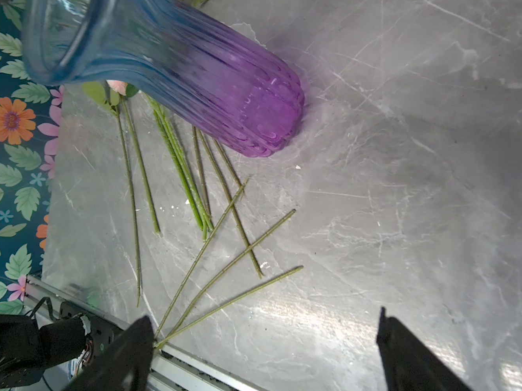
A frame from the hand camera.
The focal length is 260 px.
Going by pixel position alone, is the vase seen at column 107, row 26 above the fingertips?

yes

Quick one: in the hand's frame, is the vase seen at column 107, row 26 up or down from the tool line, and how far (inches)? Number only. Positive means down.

-3.7

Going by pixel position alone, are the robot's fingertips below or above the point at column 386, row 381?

above

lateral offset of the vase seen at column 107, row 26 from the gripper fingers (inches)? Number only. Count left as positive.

+3.1

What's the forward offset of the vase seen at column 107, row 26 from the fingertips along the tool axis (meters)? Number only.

0.093

